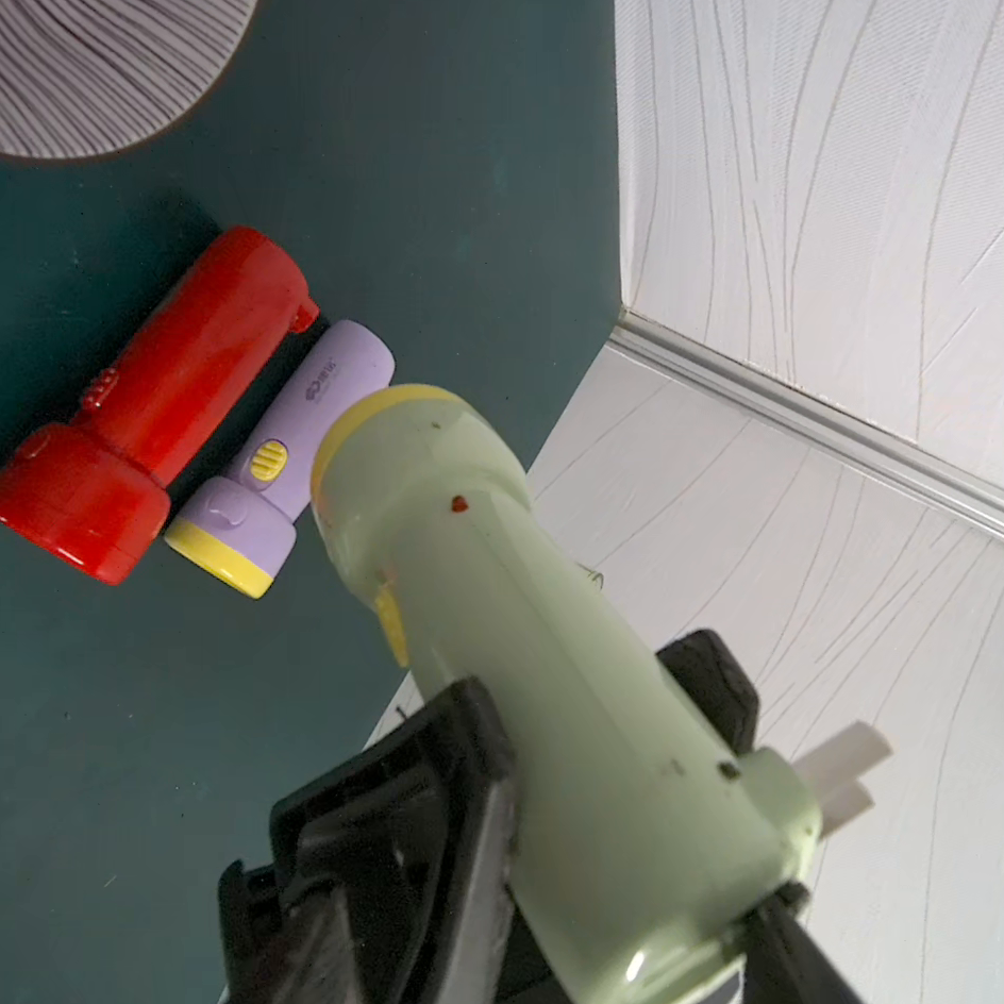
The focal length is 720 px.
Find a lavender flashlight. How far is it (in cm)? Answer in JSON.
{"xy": [236, 520], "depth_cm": 28.6}
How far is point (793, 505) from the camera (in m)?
0.70
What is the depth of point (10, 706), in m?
0.27
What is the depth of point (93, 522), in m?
0.22
